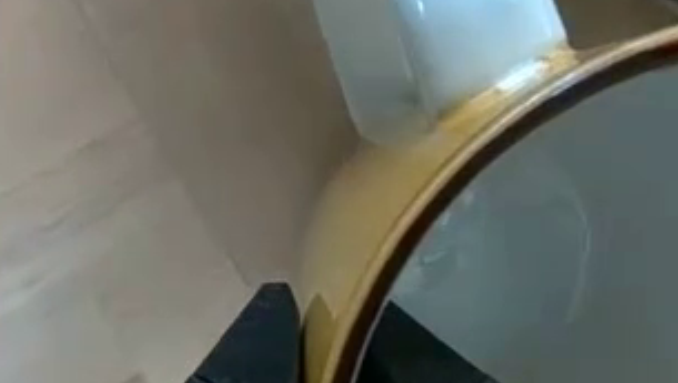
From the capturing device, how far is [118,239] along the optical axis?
0.772 feet

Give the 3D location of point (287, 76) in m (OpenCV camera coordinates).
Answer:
(-0.014, -0.030, 0.187)

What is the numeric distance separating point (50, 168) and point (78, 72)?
0.033 meters

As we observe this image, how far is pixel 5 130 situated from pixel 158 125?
76mm

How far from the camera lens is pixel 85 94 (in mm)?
229

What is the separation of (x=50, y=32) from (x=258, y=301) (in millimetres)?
165

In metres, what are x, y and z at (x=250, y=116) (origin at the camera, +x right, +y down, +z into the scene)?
(-0.024, -0.019, 0.187)

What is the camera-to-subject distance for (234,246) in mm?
191

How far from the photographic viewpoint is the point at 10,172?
0.230 meters

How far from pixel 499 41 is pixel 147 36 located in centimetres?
11.9

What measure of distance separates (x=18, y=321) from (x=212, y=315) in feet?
0.220

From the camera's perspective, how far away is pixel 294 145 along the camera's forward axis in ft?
0.621

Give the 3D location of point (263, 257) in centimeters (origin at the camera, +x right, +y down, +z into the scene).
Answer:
(-2.1, 1.8, 19.2)

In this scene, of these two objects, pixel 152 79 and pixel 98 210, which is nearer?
pixel 152 79

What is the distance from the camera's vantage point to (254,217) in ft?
0.625

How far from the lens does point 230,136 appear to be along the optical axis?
188mm

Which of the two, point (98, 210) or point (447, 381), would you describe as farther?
point (98, 210)

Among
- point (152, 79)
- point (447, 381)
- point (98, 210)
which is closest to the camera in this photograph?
point (447, 381)

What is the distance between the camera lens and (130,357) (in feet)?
0.789

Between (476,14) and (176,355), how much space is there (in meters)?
0.186

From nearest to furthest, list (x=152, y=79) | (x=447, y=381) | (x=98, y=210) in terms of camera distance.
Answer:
(x=447, y=381)
(x=152, y=79)
(x=98, y=210)

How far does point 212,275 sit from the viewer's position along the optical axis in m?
0.239
